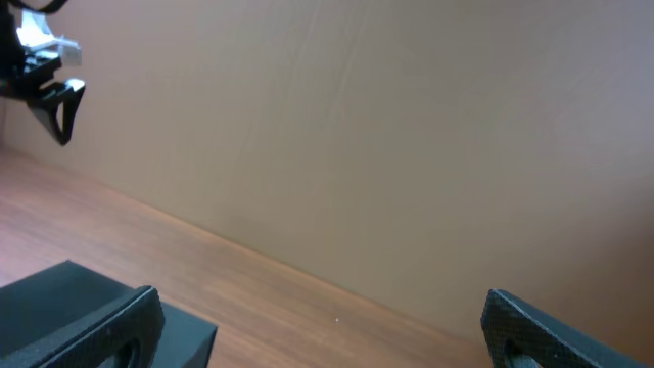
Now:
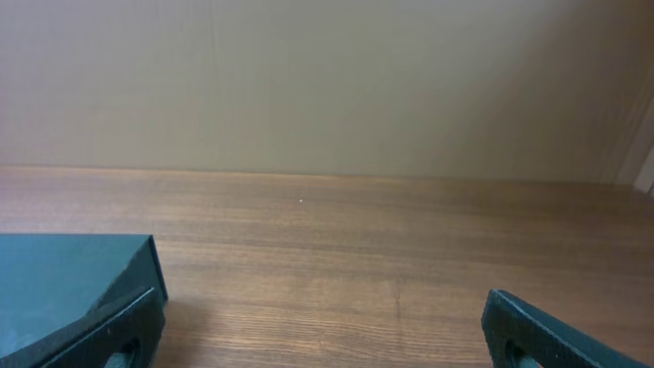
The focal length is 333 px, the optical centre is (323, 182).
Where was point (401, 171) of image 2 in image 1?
[436, 322]
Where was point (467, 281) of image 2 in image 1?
out of view
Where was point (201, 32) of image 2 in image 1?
[306, 147]
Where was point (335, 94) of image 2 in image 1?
[398, 233]
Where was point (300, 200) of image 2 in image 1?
[337, 319]
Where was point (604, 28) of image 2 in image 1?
out of view
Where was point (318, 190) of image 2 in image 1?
[354, 314]
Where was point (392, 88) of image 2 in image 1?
[451, 246]
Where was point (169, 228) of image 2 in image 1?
[218, 305]
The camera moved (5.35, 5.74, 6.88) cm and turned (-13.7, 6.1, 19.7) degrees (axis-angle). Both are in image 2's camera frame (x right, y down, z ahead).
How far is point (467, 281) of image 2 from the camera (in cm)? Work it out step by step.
In image 1: out of view, so can't triangulate
Depth by eye ≈ 38.0 cm
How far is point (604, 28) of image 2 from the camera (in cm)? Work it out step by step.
In image 1: out of view, so can't triangulate
Depth by eye ≈ 51.5 cm
